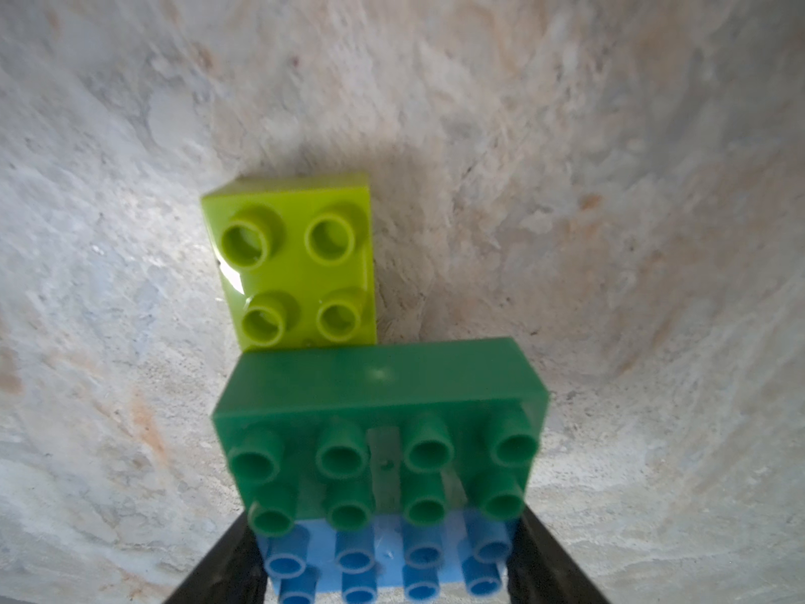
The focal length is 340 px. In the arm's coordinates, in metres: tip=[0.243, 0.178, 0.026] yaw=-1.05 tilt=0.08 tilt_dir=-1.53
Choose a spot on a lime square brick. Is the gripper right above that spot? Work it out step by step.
Lime square brick: pixel (298, 261)
Going straight down, the gripper lands at: (382, 513)
Error right in the picture: about -0.016 m
Error up in the picture: about 0.068 m
Picture right, in the arm's axes = (cos(yaw), sin(yaw)) = (cos(-1.05), sin(-1.05)) = (0.498, -0.867)
Picture up, in the arm's axes = (-sin(yaw), cos(yaw)) = (0.867, 0.498)
Move = error right * picture right + error up * picture up = -0.016 * (0.498, -0.867) + 0.068 * (0.867, 0.498) = (0.051, 0.048) m
Target = tip + move = (0.243, 0.178) + (0.051, 0.048) = (0.294, 0.226) m
Length of the move = sqrt(0.051^2 + 0.048^2) = 0.070 m
Lined up (within 0.02 m)? 0.070 >= 0.02, so no
